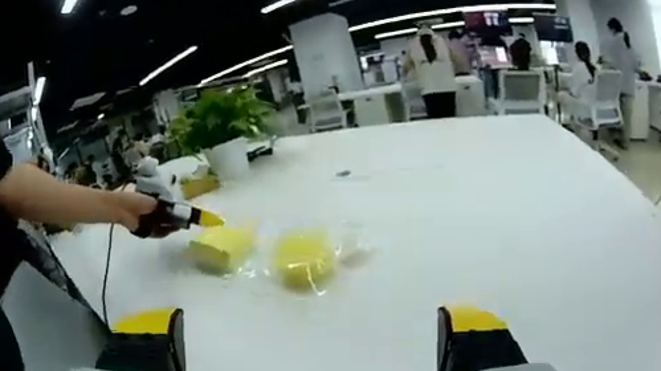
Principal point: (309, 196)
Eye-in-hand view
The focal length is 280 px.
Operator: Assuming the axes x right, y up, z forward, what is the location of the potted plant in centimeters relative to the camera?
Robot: [-27.1, 23.3, 86.6]
